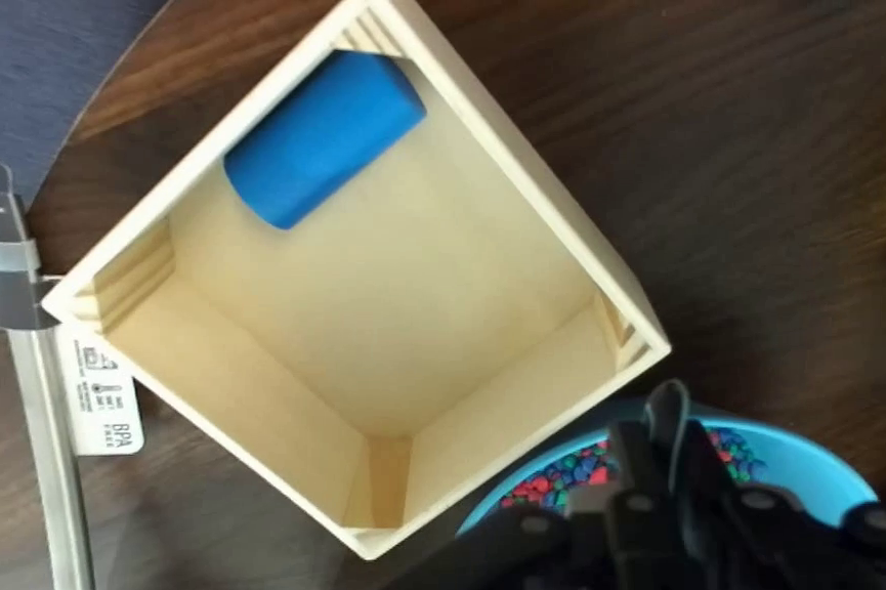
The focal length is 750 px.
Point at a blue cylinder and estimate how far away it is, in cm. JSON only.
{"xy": [327, 137], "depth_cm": 23.1}
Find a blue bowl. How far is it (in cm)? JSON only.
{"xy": [817, 471], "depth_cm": 27.5}
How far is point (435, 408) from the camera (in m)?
0.31
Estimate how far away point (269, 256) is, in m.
0.28
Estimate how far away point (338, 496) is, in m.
0.28
